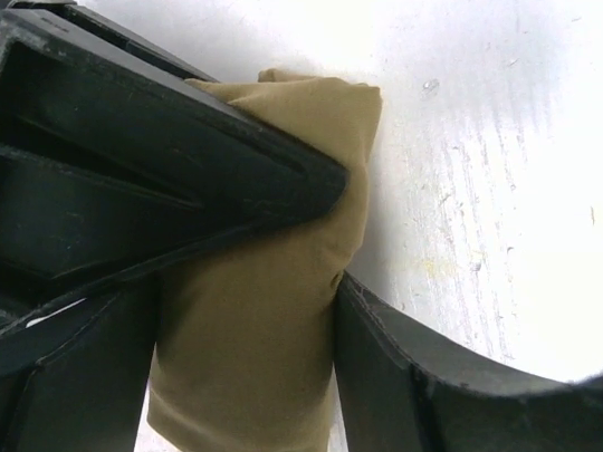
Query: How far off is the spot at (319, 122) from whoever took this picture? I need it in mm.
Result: 116 mm
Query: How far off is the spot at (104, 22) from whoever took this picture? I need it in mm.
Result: 125 mm
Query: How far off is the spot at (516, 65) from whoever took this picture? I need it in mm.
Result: 138 mm
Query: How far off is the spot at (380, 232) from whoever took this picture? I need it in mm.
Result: 149 mm
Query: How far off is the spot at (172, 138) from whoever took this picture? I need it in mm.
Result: 99 mm
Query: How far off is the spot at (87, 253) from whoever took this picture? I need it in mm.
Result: 106 mm
